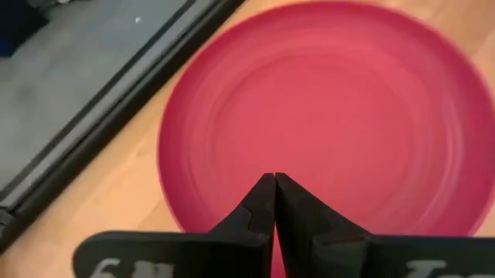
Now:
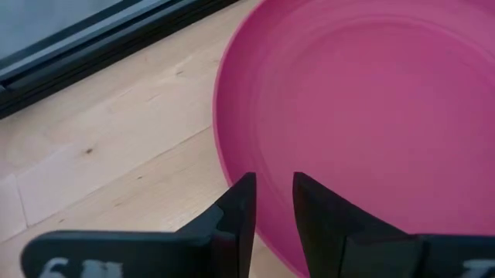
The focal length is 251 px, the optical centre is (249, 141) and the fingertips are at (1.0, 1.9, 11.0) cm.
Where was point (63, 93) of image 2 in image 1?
[57, 202]
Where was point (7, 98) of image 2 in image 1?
[15, 224]
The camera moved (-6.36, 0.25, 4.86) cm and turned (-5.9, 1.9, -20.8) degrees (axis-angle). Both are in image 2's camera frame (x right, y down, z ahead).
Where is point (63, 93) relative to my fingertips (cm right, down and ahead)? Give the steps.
Match in image 1: (57, 202)
Lens distortion: small, but the parallax is too slight for a reliable depth
Depth by eye ≈ 22.1 cm
Right of the camera ≈ -16.6 cm
Down from the camera ≈ -4.3 cm
Offset = (right, down, depth) − fingertips = (-16.6, -4.3, 22.1) − (1.0, 1.9, 11.0) = (-17.6, -6.2, 11.1) cm
Would closing now pinch that exact spot? no
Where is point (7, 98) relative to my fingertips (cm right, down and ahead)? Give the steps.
Match in image 1: (15, 224)
Lens distortion: small, but the parallax is too slight for a reliable depth
Depth by eye ≈ 20.5 cm
Right of the camera ≈ -20.0 cm
Down from the camera ≈ -3.5 cm
Offset = (right, down, depth) − fingertips = (-20.0, -3.5, 20.5) − (1.0, 1.9, 11.0) = (-21.0, -5.4, 9.5) cm
Would closing now pinch that exact spot? no
